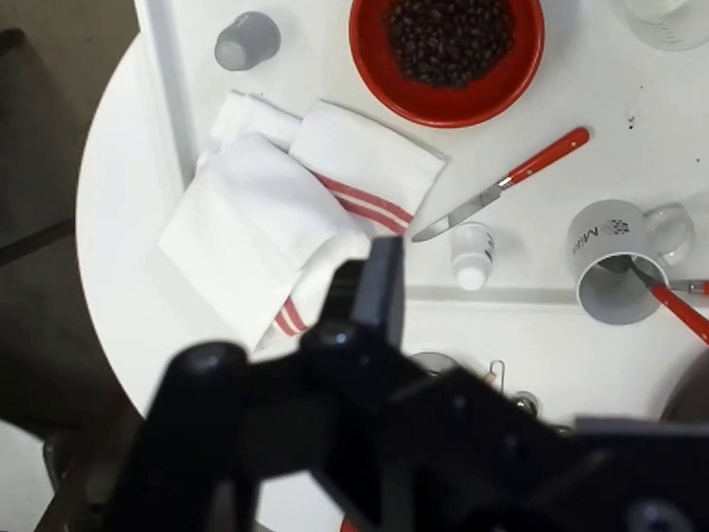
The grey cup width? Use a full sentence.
The physical width of the grey cup comes out to 4.5 cm.

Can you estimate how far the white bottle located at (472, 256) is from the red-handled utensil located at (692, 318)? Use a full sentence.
Between the red-handled utensil and the white bottle, the distance is 22.0 cm.

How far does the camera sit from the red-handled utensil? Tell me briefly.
The red-handled utensil is at a depth of 64.4 cm.

